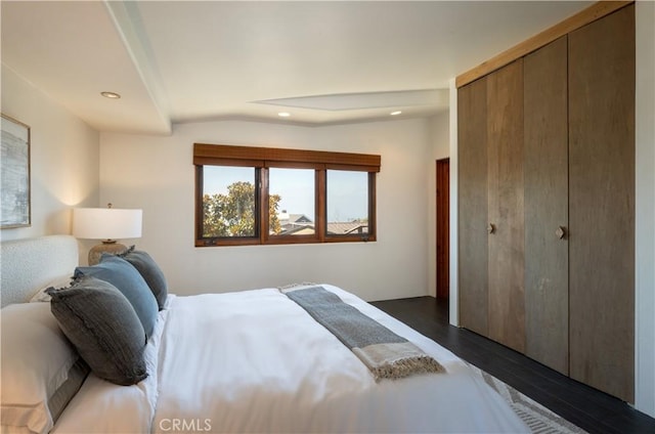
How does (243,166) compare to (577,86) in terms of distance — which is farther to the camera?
(243,166)

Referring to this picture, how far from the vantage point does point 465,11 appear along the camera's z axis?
2.09 m

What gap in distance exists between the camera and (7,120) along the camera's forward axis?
6.13ft

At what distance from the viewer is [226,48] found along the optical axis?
2.22 m

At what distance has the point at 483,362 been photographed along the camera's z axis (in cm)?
268

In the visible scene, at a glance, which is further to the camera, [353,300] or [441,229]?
[441,229]

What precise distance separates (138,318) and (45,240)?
1120mm

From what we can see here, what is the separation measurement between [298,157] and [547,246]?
2.76 metres

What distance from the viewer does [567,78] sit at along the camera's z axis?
2.39 meters

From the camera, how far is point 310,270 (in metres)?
4.27

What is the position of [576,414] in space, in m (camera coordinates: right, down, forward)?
(1.48, 1.17, 2.00)

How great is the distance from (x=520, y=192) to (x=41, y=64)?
3.38 metres

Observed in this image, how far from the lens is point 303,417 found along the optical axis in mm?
1160

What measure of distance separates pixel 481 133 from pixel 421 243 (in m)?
2.01

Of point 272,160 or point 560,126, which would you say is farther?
point 272,160

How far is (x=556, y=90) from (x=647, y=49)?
56 centimetres

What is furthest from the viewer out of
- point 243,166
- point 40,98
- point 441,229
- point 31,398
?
point 441,229

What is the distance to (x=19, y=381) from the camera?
1028 millimetres

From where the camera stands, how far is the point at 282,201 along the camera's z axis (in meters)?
4.22

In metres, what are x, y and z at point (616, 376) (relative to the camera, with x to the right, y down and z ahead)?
(1.82, 1.00, 2.12)

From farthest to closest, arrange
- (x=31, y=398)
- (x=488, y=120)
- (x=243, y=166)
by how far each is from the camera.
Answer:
1. (x=243, y=166)
2. (x=488, y=120)
3. (x=31, y=398)

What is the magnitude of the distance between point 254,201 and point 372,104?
1.78 meters

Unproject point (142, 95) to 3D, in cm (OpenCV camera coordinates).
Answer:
(-134, -88, 244)
